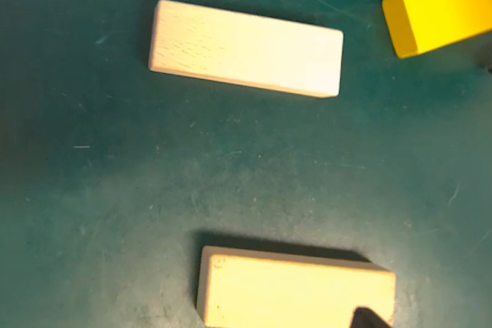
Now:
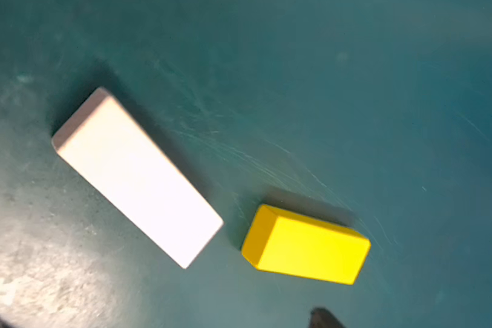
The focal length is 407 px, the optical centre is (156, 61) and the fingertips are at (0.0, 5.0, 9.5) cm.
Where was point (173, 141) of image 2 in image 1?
[249, 4]
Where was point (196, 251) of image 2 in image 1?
[337, 75]
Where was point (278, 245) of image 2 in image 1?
[420, 21]
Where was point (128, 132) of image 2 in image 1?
[204, 16]
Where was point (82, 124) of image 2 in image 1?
[155, 36]
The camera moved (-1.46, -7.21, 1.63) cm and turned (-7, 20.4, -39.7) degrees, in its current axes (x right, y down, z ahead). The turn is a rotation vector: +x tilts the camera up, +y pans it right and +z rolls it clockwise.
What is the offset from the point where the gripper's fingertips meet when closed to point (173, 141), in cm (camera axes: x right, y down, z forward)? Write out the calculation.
Same point in image 1: (249, 4)
Lens distortion: small
With the camera's turn undone = (249, 4) rotated by (7, -20.4, 39.7) degrees = (145, -18)
Parallax in y = -18 - 141 = -159 px
Pixels from centre = -18 - 61 = -79 px
Depth = (focal length * move down - pixels from centre * move ahead) / parallax = (407 * (-7.21) - (-79) * 1.63) / (-159) = (-2934.47 - (-128.77)) / (-159) = -2805.7 / (-159) = 17.6 cm
Right of the camera: about 0.7 cm
Down from the camera: about 3.3 cm
Offset = (right, down, depth) - fingertips = (0.7, 3.3, 17.6) - (0.0, 5.0, 9.5) = (0.7, -1.7, 8.1) cm
Is that point where the fingertips would close? no
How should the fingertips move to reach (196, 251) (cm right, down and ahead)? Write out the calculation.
Same point in image 1: (337, 75)
Lens distortion: small
With the camera's turn undone = (337, 75) rotated by (7, -20.4, 39.7) degrees = (161, 86)
Parallax in y = 86 - 251 = -165 px
Pixels from centre = 86 - 61 = 25 px
Depth = (focal length * move down - pixels from centre * move ahead) / parallax = (407 * (-7.21) - 25 * 1.63) / (-165) = (-2934.47 - 40.75) / (-165) = -2975.22 / (-165) = 18.0 cm
Right of the camera: about 1.8 cm
Down from the camera: about 7.9 cm
Offset = (right, down, depth) - fingertips = (1.8, 7.9, 18.0) - (0.0, 5.0, 9.5) = (1.8, 2.9, 8.5) cm
Is that point where the fingertips would close? no
